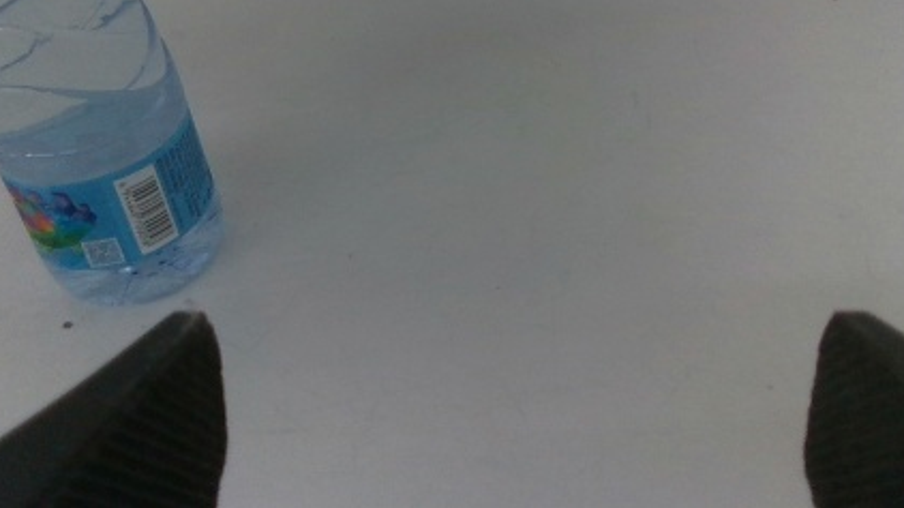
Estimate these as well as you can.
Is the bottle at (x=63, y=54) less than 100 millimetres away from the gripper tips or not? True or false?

False

